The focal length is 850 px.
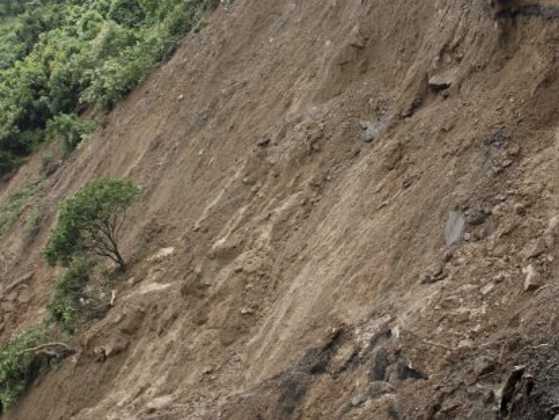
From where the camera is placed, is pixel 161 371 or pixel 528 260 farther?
pixel 161 371

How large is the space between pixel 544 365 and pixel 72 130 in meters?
24.1

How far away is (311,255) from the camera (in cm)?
1274

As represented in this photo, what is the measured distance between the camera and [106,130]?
83.8 ft

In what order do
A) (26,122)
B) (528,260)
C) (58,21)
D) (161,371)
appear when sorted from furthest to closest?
(58,21), (26,122), (161,371), (528,260)

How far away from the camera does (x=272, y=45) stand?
20694 mm

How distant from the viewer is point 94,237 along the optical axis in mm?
16406

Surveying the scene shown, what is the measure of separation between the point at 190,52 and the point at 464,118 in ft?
47.4

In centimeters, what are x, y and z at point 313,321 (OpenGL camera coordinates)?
(43, -140, -1074)

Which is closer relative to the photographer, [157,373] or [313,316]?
[313,316]

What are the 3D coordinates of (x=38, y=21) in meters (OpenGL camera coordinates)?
(-12.76, 10.09, -46.48)

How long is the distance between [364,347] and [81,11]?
37.0m

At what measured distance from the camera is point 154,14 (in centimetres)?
3395

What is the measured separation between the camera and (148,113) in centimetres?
2332

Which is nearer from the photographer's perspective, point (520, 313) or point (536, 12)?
point (520, 313)

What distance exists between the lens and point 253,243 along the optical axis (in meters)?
14.2

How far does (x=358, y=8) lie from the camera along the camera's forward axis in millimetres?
17917

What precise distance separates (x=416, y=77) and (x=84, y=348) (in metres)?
7.19

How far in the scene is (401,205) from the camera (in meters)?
11.6

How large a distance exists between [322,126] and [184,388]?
5664 millimetres

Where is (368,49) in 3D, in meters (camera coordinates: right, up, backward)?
(1.75, 3.14, -16.45)

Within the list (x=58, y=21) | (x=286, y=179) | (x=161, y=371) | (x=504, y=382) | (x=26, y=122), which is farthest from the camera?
(x=58, y=21)

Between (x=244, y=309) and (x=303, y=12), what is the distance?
32.2 feet
